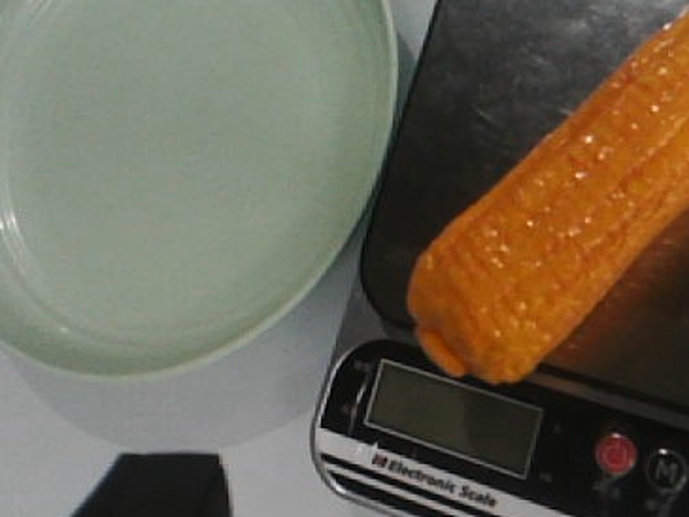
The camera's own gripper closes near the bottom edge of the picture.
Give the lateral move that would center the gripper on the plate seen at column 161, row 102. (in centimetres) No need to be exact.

Just about 11 centimetres to the left.

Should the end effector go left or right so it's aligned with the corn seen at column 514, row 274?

That's right.

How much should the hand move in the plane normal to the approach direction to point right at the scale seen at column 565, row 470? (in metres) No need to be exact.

Move the gripper 0.03 metres to the right and 0.08 metres down.

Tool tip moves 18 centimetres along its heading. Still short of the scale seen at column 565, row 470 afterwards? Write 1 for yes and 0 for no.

0

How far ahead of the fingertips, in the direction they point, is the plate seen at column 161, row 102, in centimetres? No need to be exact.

Roughly 26 centimetres ahead of the tips.

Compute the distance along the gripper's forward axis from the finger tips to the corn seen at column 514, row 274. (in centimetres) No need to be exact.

It's 12 centimetres.

